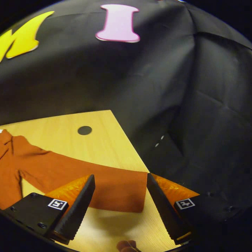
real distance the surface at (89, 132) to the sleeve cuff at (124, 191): 23.6 cm
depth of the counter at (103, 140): 32.3 cm
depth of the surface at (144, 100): 55.4 cm
